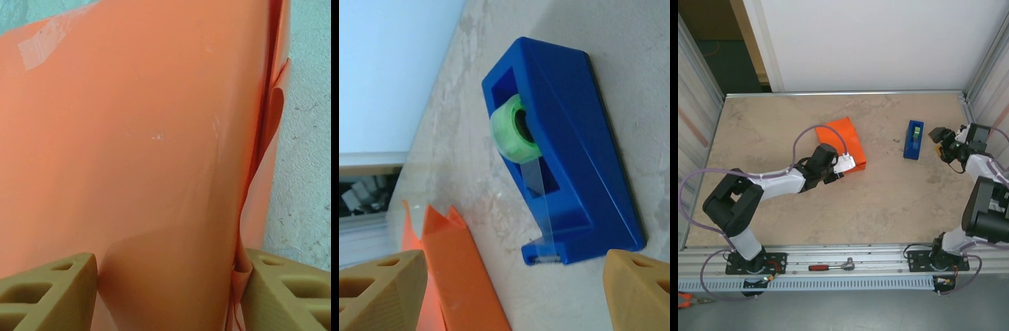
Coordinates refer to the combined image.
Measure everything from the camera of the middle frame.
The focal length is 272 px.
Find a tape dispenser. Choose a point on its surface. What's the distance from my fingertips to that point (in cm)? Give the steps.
Where the fingertips would meet: at (515, 261), depth ≈ 9.4 cm
Tape dispenser: at (570, 165), depth ≈ 16.5 cm
Ahead = object depth - fingertip depth = 16.5 - 9.4 = 7.1 cm
Right of the fingertips ≈ 3.4 cm
Down from the fingertips ≈ -3.3 cm
Total distance = √(ahead² + right² + down²) = √(7.1² + 3.4² + (-3.3)²) = 8.5 cm
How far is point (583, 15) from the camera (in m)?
0.21
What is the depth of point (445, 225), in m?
0.40
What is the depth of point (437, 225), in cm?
38.6
